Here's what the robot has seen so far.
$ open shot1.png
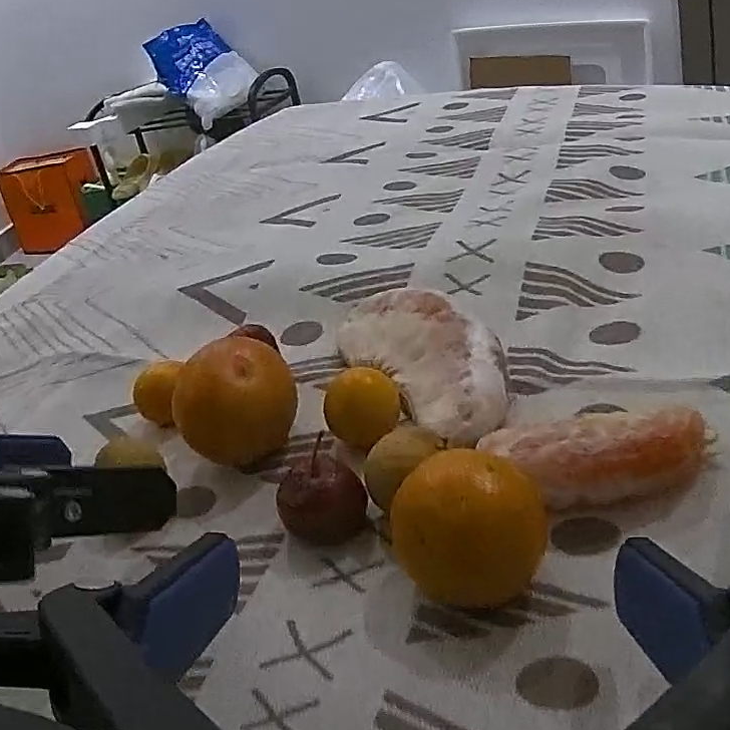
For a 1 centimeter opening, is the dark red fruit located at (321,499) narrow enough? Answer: nope
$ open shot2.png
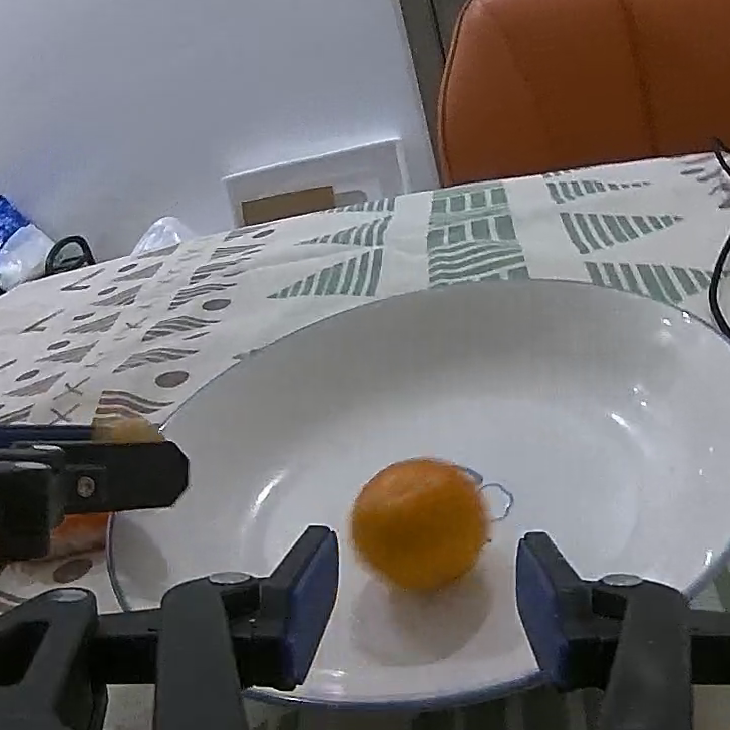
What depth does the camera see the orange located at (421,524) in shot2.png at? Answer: The range from the camera to the orange located at (421,524) in shot2.png is 18.6 centimeters.
